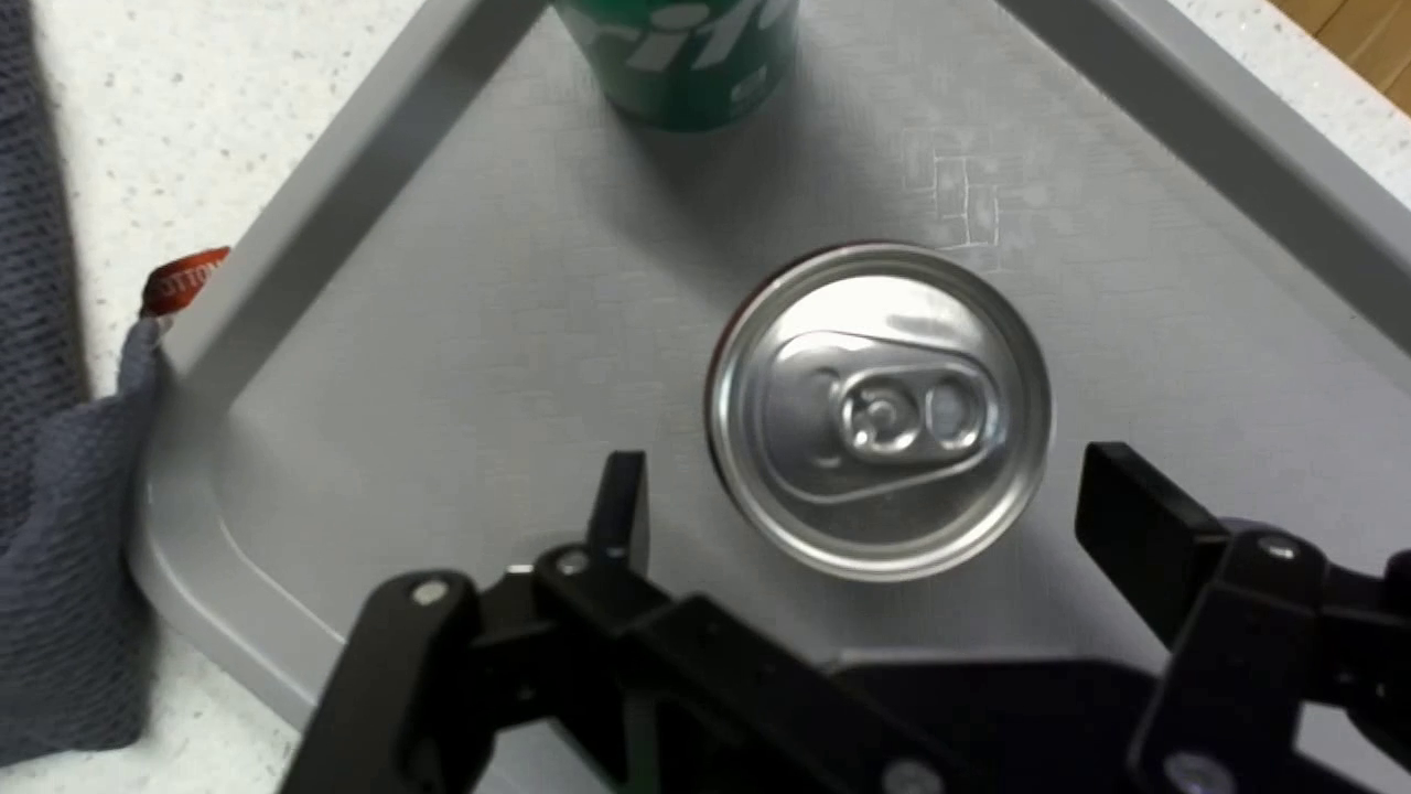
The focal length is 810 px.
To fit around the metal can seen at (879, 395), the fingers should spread 66 mm.
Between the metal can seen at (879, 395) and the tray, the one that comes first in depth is the metal can.
